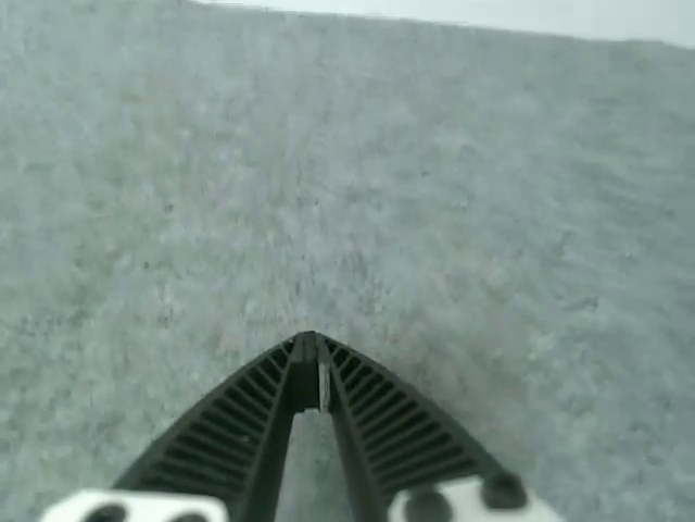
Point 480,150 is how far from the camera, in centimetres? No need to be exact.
32 cm
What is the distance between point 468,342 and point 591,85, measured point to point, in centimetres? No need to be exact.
27 cm
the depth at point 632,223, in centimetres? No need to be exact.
29 cm
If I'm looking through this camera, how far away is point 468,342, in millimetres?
229 mm
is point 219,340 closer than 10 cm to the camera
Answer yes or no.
no
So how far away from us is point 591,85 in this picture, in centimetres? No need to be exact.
38 cm
